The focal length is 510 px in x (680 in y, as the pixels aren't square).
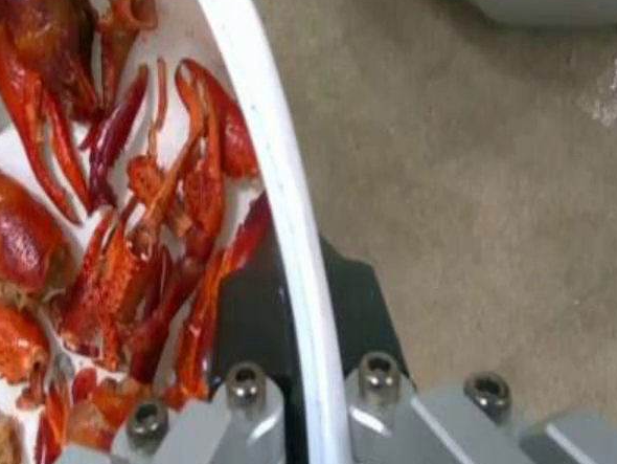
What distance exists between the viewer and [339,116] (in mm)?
787

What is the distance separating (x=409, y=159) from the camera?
763 mm

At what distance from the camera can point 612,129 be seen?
706 mm

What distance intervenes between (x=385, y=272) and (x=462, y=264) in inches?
4.12

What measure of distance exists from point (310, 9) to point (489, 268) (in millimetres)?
393

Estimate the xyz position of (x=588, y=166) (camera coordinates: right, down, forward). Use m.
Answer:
(0.362, -0.066, 0.712)

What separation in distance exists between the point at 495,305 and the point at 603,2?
0.999 feet

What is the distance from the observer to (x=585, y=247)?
0.711 metres

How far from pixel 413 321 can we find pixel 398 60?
0.938ft

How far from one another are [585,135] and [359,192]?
297 mm

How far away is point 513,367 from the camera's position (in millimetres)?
720

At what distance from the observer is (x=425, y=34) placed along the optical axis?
2.507ft

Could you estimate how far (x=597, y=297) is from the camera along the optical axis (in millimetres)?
706

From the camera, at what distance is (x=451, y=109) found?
2.472ft

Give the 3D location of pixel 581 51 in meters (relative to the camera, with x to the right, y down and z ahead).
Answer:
(0.358, -0.179, 0.714)

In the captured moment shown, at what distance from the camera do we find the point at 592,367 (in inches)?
27.77

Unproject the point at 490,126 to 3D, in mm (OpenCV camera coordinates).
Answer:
(250, -111, 740)

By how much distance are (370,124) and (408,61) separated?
87 millimetres
